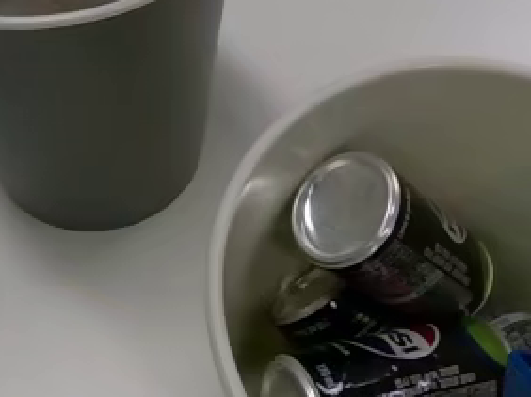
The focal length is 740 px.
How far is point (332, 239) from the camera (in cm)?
31.1
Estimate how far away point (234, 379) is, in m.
0.23
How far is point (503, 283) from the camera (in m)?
0.39
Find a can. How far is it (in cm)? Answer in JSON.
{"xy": [360, 217], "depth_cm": 31.1}
